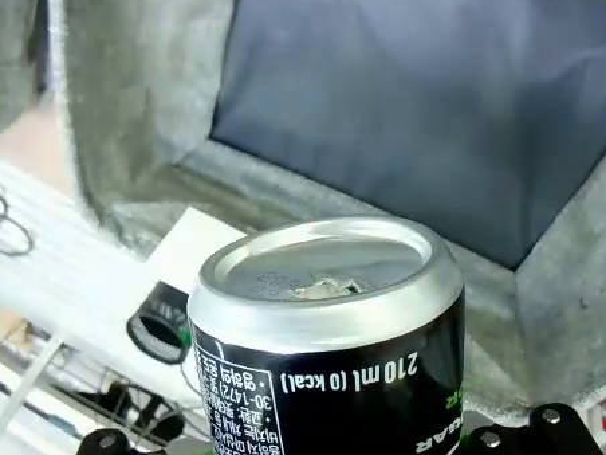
Q1. Which one is farther, camera-wise: the small metal can located at (329, 384) or the spot at (603, 99)?
A1. The spot at (603, 99)

Q2. Check which of the spot at (345, 309) and the spot at (427, 62) is farther from the camera.
A2. The spot at (427, 62)

Q3. Depth to the spot at (436, 317), please. Roughly is fine.
A3. About 9cm

